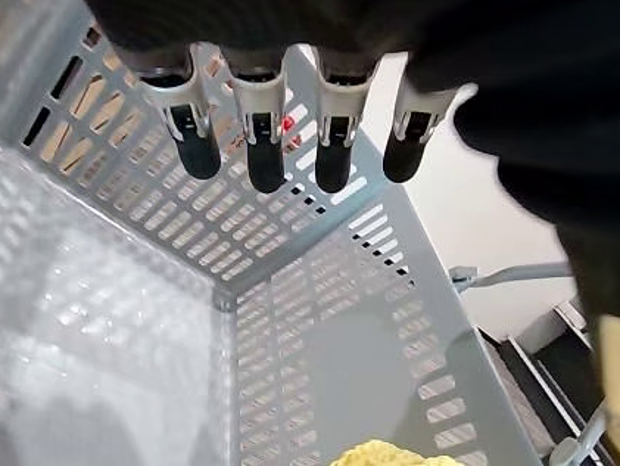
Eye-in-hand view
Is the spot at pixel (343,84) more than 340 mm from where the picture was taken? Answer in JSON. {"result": false}
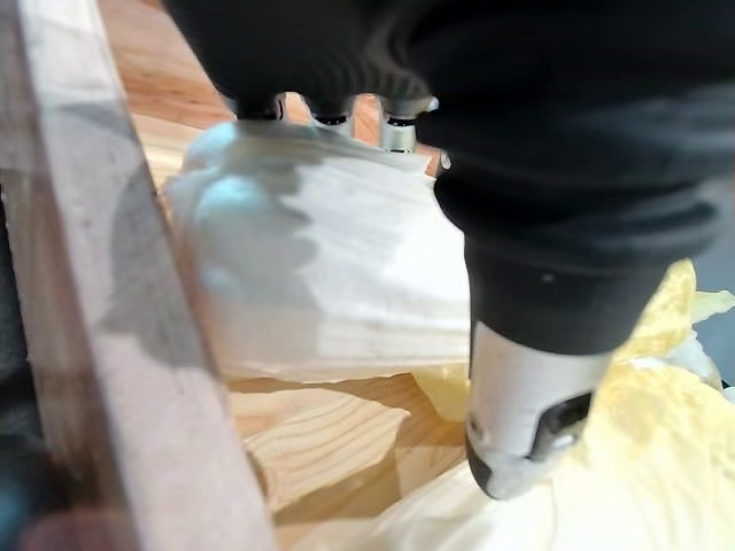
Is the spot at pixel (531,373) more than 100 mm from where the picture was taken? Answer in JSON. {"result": false}
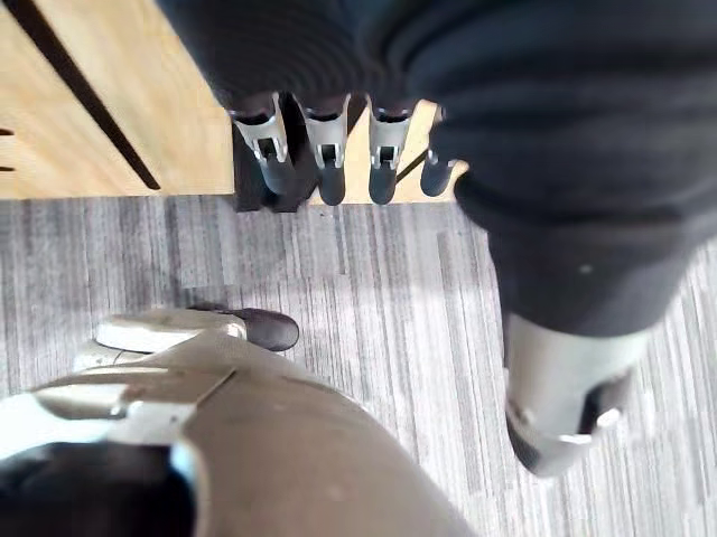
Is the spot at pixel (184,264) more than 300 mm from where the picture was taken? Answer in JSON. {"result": true}
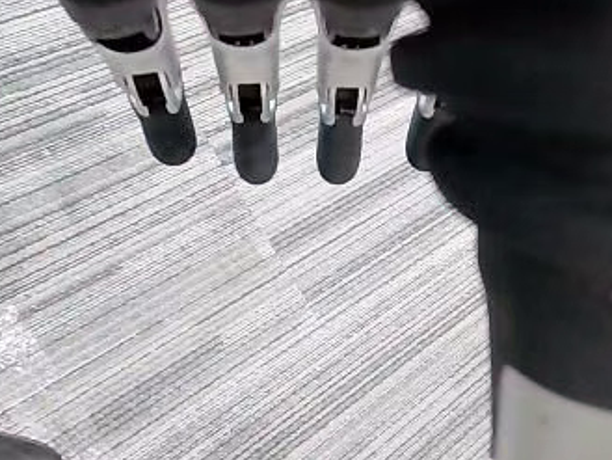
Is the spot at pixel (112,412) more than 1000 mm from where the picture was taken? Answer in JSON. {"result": false}
